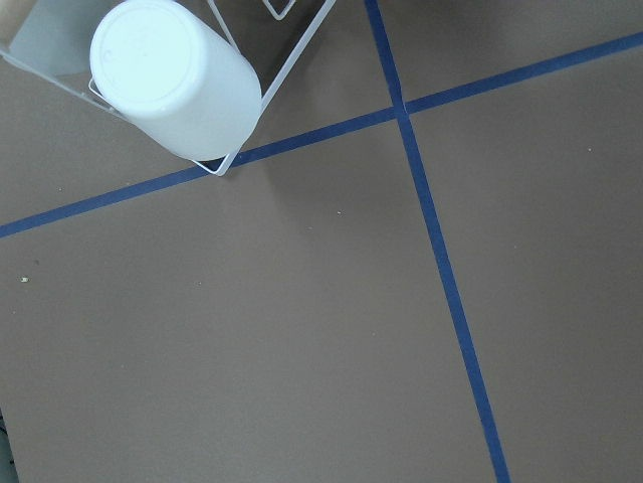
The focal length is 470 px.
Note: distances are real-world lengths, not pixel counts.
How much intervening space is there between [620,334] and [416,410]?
0.536 ft

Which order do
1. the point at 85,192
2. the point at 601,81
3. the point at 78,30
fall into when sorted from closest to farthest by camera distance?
the point at 78,30
the point at 601,81
the point at 85,192

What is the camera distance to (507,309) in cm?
35.9

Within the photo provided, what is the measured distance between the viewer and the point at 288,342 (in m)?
0.38

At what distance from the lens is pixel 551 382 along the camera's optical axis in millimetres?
356

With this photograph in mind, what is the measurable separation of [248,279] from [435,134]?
0.19 metres

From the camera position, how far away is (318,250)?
374 millimetres

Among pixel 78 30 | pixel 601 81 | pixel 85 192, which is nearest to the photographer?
pixel 78 30

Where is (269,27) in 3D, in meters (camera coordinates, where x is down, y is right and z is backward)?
(-0.174, -0.042, -0.375)

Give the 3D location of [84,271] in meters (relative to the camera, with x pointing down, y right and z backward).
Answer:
(0.023, -0.201, -0.396)

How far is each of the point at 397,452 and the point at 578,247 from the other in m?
0.21

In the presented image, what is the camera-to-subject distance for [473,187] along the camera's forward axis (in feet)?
1.18

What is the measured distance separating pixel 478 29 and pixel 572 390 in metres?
0.28

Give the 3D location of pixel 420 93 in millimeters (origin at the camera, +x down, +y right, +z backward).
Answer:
(-118, 77, -364)

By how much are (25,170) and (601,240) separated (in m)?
0.47

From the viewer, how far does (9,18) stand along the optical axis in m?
0.22

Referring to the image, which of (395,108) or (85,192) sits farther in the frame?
(85,192)

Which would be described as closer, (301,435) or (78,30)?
(78,30)

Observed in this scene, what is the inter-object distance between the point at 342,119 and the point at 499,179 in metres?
0.13

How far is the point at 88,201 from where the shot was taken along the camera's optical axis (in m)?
0.40

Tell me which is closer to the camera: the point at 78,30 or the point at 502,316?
the point at 78,30

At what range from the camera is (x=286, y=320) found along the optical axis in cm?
37.7

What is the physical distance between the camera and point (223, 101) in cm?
24.4
